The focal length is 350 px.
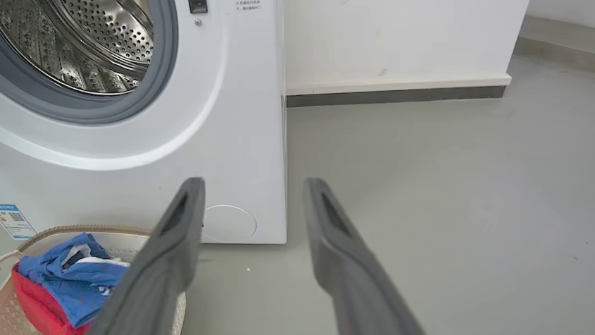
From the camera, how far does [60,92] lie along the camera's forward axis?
1.776ft

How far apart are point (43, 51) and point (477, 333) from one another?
1010mm

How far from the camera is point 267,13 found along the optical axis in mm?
413

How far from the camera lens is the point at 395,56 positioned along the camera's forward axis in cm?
107.2

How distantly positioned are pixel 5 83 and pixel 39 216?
292 millimetres

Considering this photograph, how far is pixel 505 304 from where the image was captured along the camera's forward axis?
25.30 inches

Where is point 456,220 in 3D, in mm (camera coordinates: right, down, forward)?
(334, 113, 793)

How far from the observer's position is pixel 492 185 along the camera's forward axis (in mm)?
871

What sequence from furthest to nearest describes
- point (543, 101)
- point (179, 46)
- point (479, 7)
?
point (543, 101)
point (479, 7)
point (179, 46)

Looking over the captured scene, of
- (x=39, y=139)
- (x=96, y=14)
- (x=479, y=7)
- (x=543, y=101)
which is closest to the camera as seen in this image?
(x=39, y=139)

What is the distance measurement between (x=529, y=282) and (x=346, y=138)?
53.8 cm

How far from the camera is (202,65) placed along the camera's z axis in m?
0.469

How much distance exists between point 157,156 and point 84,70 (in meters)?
0.427

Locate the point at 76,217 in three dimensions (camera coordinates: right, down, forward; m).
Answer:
(-0.439, 0.099, 0.635)

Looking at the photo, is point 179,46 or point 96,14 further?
point 96,14

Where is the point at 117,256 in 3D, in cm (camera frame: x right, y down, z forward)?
(-32.6, 16.2, 59.2)

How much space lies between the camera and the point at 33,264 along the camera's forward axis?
479mm

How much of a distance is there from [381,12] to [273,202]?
2.220 ft

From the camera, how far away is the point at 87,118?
0.516 metres

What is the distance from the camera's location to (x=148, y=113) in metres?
0.515

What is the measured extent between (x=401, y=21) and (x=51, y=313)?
3.453 feet

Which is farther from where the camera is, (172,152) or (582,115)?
(582,115)

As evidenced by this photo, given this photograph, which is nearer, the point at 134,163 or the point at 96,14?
the point at 134,163
